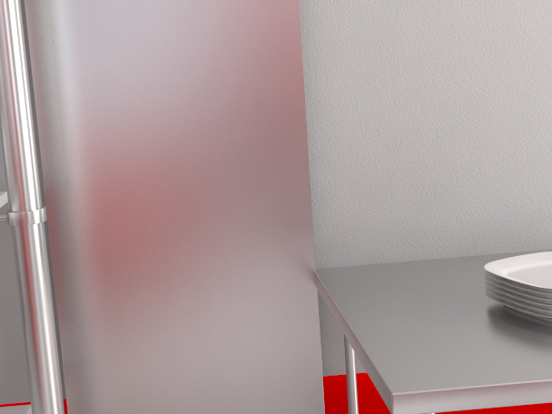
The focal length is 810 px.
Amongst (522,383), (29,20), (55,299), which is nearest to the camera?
(522,383)

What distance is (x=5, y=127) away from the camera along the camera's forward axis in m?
1.47

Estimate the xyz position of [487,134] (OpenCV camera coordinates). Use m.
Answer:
(0.50, -0.17, 1.94)

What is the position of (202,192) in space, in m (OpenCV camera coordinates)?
(-0.17, -0.03, 1.81)

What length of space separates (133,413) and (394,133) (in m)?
0.90

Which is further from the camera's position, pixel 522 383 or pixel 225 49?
pixel 225 49

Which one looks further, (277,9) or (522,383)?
(277,9)

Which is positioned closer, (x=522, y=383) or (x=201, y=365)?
(x=522, y=383)

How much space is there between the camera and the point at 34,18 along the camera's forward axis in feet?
5.58

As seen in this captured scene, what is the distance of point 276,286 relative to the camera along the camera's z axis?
187 cm

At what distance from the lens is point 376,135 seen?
1.91 m

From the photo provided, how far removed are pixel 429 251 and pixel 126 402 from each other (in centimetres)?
80

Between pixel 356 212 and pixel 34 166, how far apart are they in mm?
783

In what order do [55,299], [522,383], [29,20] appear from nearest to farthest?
[522,383] < [29,20] < [55,299]

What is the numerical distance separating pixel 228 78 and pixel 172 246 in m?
0.40

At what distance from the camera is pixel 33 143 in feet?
4.93

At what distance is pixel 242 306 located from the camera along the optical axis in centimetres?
187

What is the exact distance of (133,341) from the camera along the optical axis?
1.85 m

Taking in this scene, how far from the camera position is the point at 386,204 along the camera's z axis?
1.94 metres

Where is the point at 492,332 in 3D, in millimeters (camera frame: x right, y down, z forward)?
(368, 214, 1423)

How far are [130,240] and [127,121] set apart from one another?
270 mm

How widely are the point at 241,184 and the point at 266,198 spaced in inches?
2.5

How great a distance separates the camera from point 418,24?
1.87m
